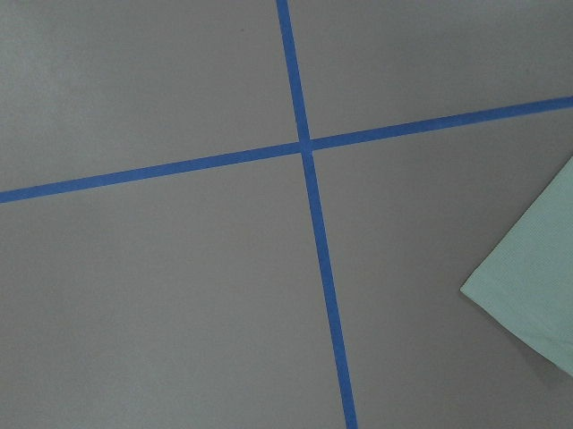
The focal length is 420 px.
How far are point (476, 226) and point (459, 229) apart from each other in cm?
1.5

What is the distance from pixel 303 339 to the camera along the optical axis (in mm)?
367

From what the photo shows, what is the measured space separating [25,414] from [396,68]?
45.6 cm

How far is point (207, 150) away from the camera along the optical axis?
1.227 ft

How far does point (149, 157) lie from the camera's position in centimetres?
37.5

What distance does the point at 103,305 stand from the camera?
1.224 ft

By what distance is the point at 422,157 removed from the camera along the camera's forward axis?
36.8 cm

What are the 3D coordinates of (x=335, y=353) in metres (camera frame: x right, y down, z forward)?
(0.042, 0.120, 0.366)

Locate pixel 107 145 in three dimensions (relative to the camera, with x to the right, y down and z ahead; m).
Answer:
(-0.162, -0.065, 0.377)

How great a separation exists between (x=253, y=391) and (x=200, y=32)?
0.326 metres

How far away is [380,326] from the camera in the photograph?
36.5 centimetres

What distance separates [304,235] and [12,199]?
268mm

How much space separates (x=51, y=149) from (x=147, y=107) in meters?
0.096

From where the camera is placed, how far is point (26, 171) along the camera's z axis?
1.241 ft

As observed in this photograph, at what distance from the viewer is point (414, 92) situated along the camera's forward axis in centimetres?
37.0

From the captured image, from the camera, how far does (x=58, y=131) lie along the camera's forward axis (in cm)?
37.8

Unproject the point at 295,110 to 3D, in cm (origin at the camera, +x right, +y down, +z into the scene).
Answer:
(0.7, -9.6, 37.3)

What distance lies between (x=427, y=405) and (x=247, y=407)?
0.157 meters
